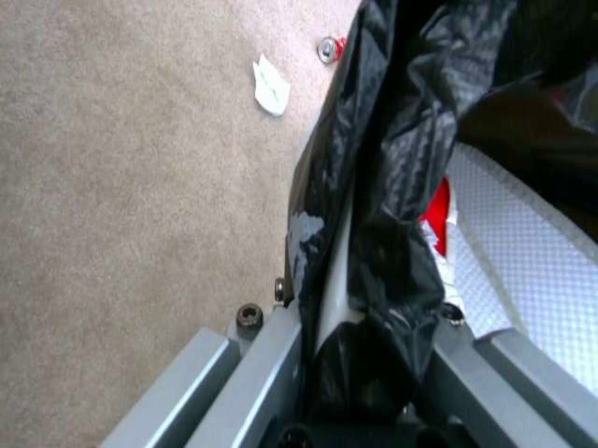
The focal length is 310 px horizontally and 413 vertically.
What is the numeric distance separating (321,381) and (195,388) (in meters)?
0.035

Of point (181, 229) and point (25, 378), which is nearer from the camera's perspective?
point (25, 378)

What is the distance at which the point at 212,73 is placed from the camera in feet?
1.969

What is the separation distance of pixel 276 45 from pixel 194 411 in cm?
80.1

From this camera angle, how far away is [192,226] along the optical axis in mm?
475

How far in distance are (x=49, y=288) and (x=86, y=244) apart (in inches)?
2.07

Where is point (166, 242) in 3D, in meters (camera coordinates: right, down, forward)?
(-0.192, 0.022, 0.440)

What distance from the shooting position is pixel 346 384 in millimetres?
86

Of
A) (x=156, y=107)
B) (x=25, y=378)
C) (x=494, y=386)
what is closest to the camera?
(x=494, y=386)

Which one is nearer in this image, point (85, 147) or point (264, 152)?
point (85, 147)

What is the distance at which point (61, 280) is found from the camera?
346 mm

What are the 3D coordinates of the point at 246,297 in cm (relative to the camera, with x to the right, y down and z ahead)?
(-8.7, 9.4, 50.3)

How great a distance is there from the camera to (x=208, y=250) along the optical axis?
482 mm

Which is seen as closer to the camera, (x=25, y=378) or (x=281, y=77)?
(x=25, y=378)

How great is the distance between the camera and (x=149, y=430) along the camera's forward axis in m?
0.067

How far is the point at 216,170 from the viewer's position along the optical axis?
1.761 feet

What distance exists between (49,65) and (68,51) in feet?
0.110

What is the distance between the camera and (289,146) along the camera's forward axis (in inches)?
27.45

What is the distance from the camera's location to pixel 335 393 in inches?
3.41

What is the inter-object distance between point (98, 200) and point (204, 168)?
16.8cm

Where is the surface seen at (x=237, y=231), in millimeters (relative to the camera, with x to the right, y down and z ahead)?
(-106, 13, 531)

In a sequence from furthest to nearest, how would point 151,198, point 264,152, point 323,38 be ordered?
point 323,38, point 264,152, point 151,198

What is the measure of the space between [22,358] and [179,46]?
17.31 inches
